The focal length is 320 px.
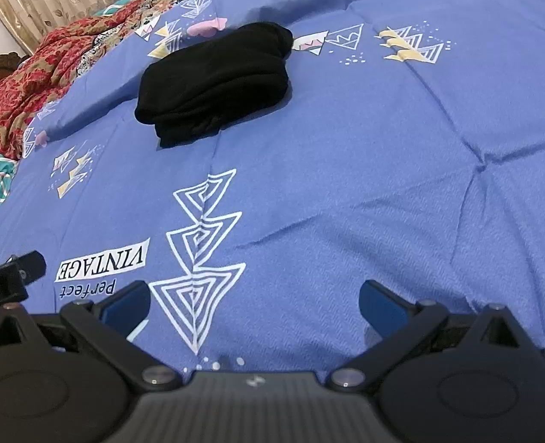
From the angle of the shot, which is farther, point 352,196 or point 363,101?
point 363,101

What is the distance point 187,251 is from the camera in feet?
0.93

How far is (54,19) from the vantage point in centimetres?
105.1

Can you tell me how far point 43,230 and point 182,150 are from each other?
28.0cm

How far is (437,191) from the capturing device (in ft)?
0.69

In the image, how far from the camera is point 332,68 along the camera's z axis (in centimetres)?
37.6

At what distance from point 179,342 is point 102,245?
18.5 cm

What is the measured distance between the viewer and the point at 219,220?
290mm

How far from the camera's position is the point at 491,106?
0.23 m

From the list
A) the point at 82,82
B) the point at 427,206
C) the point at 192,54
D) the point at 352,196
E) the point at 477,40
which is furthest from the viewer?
the point at 82,82

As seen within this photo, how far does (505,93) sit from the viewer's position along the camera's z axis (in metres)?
0.24

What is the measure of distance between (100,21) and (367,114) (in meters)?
1.23

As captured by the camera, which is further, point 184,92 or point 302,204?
point 184,92

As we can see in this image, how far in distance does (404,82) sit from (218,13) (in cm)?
42.9

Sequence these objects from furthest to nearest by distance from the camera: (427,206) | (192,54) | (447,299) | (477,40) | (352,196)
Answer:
(192,54)
(477,40)
(352,196)
(427,206)
(447,299)

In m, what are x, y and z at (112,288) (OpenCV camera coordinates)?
(-0.160, 0.070, 0.290)

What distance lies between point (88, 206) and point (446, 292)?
0.45 metres

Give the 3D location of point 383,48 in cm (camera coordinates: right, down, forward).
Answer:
(15.1, -22.8, 36.4)

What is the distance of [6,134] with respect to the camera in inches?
28.35

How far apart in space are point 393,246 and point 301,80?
0.899ft

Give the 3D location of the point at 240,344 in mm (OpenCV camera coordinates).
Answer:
(-21, 85, 209)

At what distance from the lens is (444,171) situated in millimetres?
218
